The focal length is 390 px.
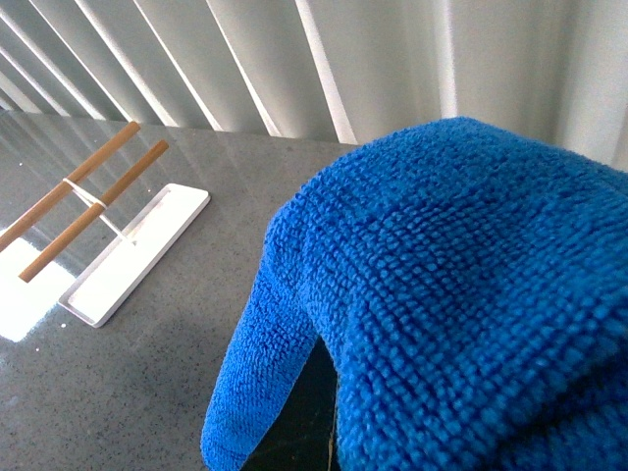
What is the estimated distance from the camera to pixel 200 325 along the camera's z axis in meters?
0.46

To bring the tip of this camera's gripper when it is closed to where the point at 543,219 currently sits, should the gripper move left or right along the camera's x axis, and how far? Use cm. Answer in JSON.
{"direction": "right", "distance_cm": 3.0}

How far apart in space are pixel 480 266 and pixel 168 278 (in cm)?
52.5

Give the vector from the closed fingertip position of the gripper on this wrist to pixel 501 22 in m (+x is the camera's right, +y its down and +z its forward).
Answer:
(0.176, -0.237, 0.279)

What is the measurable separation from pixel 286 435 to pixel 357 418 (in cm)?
1.1

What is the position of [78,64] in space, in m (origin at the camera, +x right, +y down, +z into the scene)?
(-0.526, -0.393, 0.862)

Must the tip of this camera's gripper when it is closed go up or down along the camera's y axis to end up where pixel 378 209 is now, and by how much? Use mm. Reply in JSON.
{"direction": "up", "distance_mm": 28}

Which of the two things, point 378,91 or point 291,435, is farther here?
point 378,91

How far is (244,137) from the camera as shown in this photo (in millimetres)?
722

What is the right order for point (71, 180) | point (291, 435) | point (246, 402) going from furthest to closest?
point (71, 180), point (246, 402), point (291, 435)

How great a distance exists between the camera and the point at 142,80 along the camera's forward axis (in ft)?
2.56

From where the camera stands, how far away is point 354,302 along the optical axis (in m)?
0.07

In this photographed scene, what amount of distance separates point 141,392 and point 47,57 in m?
0.88

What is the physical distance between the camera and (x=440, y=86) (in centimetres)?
46.7

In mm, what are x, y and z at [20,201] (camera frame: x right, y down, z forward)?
(-663, -87, 872)

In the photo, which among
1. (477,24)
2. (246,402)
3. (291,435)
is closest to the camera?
(291,435)

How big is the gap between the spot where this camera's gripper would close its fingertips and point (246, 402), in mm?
40

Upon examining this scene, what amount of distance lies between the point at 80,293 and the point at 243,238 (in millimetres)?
261

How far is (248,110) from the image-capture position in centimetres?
70.8

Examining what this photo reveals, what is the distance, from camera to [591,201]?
6.3 cm

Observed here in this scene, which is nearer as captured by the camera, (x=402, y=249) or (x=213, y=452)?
(x=402, y=249)

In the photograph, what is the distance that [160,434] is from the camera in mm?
384

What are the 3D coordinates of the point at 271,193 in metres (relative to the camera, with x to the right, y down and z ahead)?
(-0.064, -0.070, 0.584)

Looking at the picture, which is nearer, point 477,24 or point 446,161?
point 446,161

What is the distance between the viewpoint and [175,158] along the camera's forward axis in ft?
2.49

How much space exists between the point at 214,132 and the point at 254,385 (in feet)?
2.42

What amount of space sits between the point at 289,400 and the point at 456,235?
0.04 m
